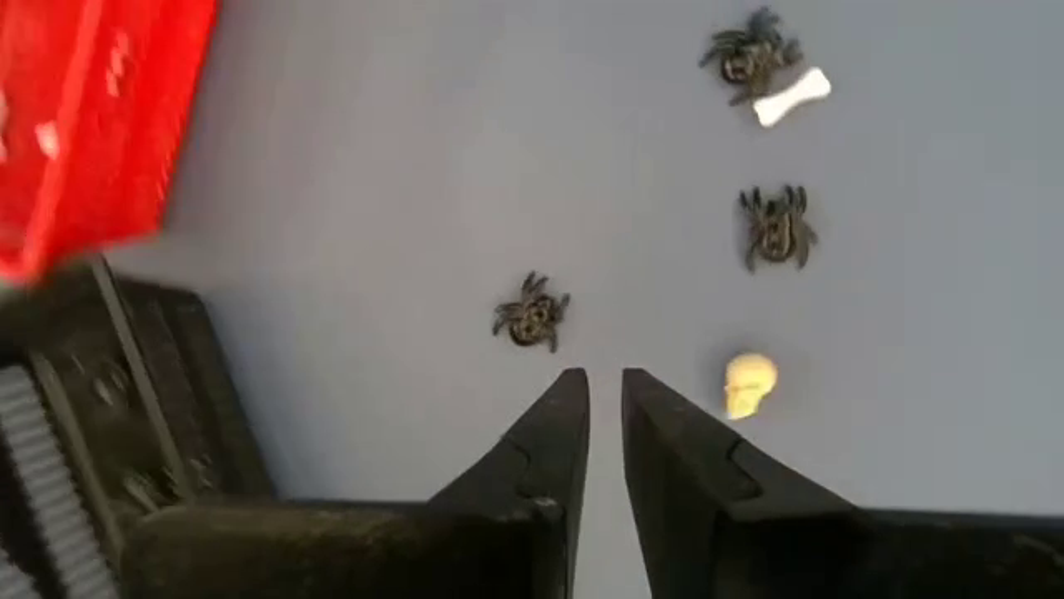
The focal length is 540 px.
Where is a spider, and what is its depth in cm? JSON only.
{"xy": [534, 315], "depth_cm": 20.5}
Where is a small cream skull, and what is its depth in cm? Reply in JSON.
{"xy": [752, 375], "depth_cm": 19.1}
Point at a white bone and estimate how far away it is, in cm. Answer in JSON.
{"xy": [810, 89], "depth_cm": 18.4}
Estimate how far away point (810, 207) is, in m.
0.191
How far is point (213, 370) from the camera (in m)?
0.211
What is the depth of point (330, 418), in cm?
22.4
